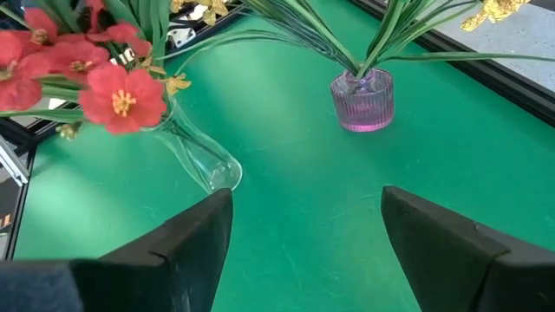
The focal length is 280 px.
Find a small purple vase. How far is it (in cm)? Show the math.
Location: (362, 96)
Endpoints: (334, 103), (393, 98)
Span in the image = sqrt((393 - 334)**2 + (103 - 98)**2) = 59 px
Real span ~ 6.7 cm
Distance = focal length * real span / span in the image = 280 * 6.7 / 59 = 31.8 cm
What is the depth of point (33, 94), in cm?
18.7
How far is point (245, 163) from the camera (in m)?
0.402
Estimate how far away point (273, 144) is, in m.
0.404
